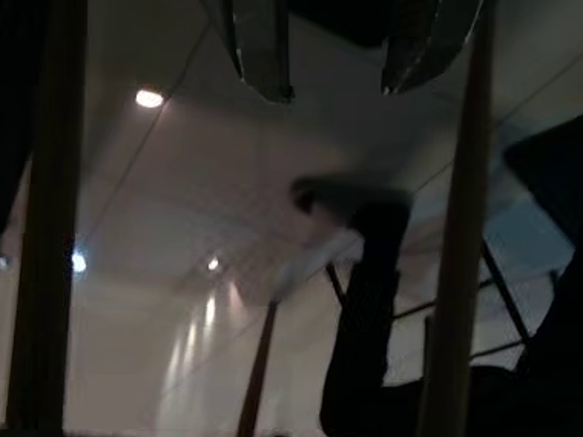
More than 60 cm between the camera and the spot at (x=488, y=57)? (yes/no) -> Yes.
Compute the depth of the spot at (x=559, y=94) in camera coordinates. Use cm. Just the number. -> 111.8
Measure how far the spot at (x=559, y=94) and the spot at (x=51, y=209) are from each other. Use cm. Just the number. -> 91.1
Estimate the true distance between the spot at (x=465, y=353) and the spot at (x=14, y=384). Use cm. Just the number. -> 47.1
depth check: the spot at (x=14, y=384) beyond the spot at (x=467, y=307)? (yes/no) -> No.
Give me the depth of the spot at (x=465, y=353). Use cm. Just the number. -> 70.7
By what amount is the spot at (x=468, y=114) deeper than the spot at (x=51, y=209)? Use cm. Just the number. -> 19.6
